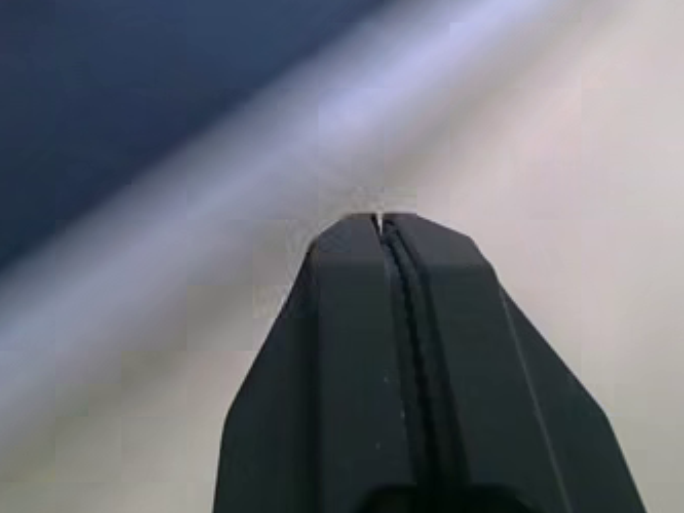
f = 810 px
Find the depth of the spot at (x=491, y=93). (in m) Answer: Maybe 0.148 m.
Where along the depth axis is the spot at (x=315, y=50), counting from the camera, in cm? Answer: Around 13.6 cm.
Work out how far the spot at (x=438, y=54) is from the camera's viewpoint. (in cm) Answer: The camera is 14.5 cm from the spot at (x=438, y=54).
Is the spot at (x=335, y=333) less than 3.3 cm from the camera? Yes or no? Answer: No.
